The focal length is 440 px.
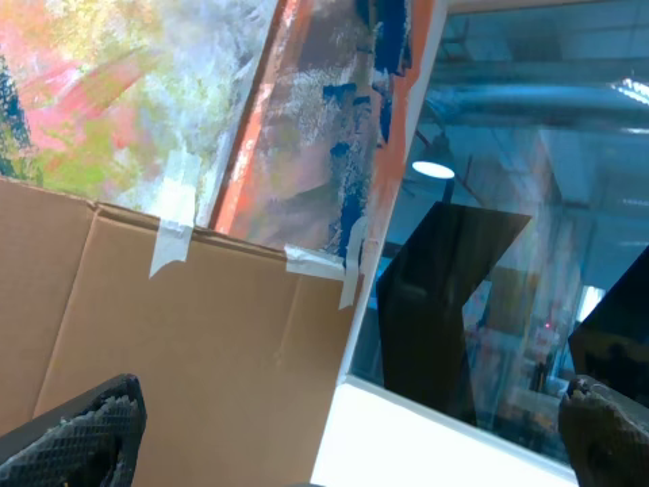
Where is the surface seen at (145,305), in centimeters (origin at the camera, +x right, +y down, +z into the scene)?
(-22.5, 7.7, 56.5)

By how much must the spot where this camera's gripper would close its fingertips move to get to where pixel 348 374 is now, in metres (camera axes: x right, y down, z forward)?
(0.049, 0.257, 0.884)

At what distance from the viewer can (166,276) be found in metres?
0.582

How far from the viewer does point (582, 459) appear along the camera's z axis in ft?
0.273

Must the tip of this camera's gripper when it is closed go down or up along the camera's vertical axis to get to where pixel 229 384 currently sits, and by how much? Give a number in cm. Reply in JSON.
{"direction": "down", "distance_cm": 19.1}

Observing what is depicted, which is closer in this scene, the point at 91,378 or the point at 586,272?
the point at 91,378

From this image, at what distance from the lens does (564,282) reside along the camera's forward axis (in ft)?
2.594

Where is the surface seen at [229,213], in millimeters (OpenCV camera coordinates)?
(-138, -45, 653)

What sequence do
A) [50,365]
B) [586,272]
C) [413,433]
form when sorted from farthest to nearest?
[413,433], [586,272], [50,365]

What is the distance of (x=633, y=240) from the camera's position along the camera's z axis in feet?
2.432

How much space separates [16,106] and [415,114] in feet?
2.601

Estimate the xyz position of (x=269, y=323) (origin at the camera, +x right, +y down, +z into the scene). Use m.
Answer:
(-0.092, 0.137, 0.754)

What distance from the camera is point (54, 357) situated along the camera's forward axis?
0.492m

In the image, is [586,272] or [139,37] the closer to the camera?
[139,37]

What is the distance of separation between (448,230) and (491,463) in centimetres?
45.7

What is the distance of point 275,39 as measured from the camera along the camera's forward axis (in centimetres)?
65.9

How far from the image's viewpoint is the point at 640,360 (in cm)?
70.9

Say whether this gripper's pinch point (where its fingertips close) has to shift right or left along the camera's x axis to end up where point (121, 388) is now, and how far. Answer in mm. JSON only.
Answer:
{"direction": "left", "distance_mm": 46}

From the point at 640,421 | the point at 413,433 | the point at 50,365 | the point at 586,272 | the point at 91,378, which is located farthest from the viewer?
the point at 413,433

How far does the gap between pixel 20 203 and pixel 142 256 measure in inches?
5.58

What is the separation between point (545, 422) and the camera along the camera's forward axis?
764mm

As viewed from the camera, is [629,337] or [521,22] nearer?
[629,337]

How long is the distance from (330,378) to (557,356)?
44.8 centimetres

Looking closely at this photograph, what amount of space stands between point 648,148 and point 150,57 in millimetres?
815

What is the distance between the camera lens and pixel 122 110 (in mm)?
509

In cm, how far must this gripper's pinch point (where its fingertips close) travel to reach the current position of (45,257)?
47.3

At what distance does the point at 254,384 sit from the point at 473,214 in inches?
21.55
